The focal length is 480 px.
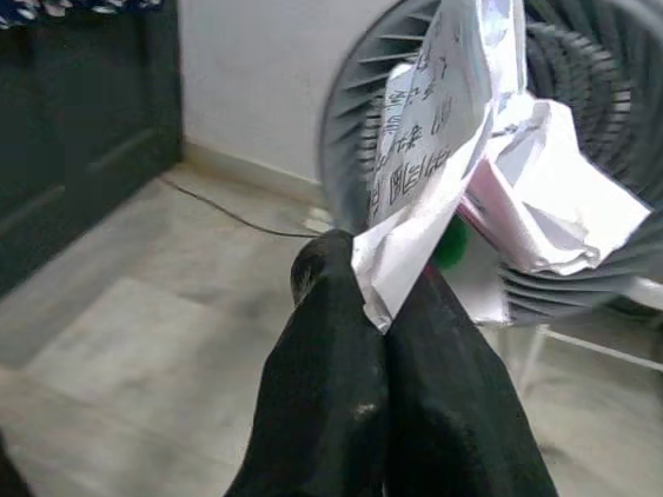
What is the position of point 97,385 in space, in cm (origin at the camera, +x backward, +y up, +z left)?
(-86.2, -24.7, 42.3)

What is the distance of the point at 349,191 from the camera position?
1.201 ft

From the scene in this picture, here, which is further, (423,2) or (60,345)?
(60,345)

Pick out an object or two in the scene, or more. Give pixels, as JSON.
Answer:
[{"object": "crumpled paper", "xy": [470, 156]}]

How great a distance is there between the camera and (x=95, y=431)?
0.820 meters

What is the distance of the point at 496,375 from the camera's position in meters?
0.062

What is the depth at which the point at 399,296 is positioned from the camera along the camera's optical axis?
64 millimetres

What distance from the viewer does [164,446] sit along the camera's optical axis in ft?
2.682

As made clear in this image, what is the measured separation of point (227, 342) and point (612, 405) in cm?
78.0

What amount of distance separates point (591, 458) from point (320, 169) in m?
0.831

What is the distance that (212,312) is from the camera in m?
1.002

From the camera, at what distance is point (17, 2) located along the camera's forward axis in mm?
711

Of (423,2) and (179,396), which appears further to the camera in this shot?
(179,396)

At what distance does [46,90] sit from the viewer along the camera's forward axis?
0.890 meters

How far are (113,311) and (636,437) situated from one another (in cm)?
105.1

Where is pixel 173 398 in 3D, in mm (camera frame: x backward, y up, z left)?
(-865, -271, 285)

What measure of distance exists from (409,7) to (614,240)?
252 millimetres

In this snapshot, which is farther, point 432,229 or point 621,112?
point 621,112
